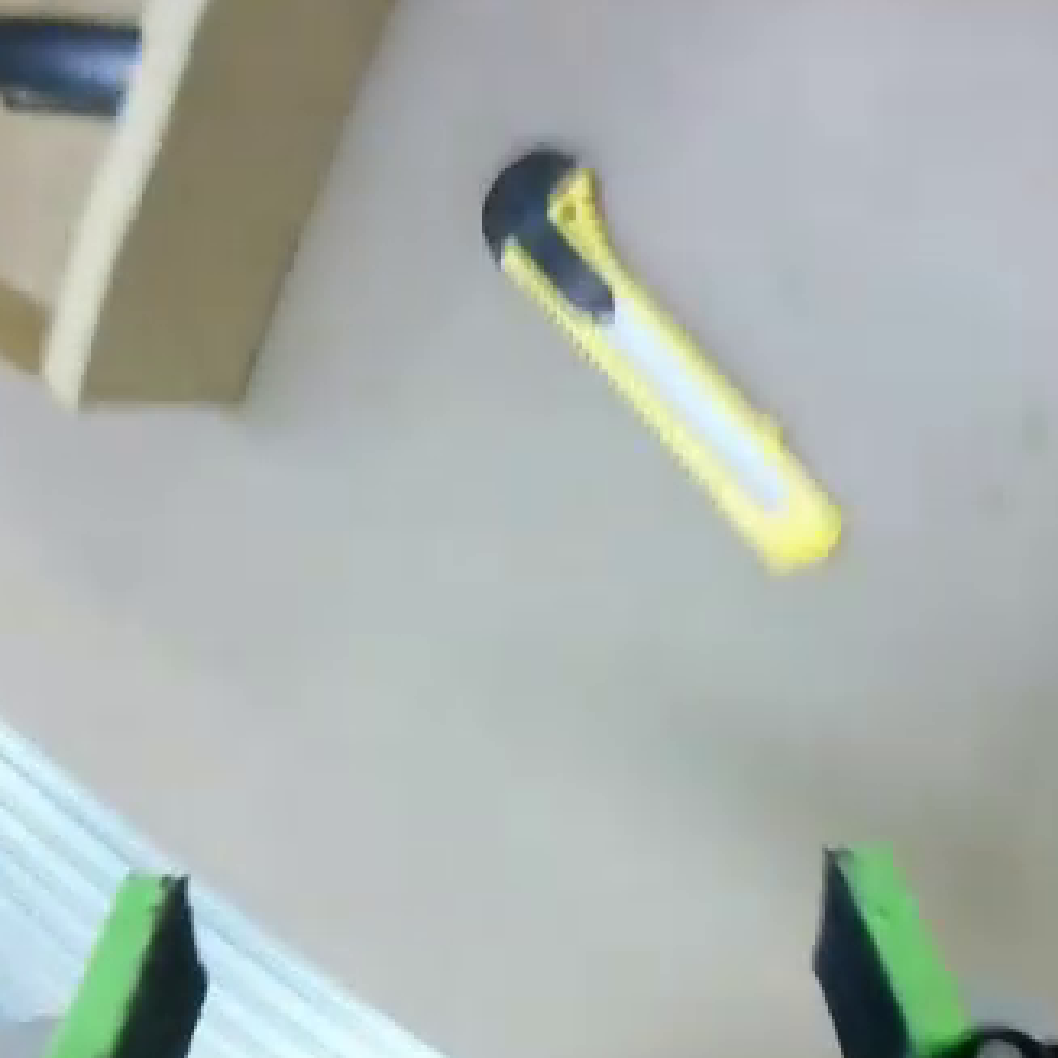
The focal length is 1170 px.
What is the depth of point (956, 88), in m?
0.28
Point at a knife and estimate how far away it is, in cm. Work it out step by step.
Pixel: (664, 373)
Edge pixels: (507, 165), (800, 568)
Size in the image = sqrt((800 - 507)^2 + (568 - 165)^2) = 498 px
Physical size: about 14.5 cm
Distance from the camera = focal length * physical size / size in the image = 1170 * 14.5 / 498 = 34.1 cm
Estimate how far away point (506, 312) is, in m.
0.35
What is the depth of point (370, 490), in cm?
37.9
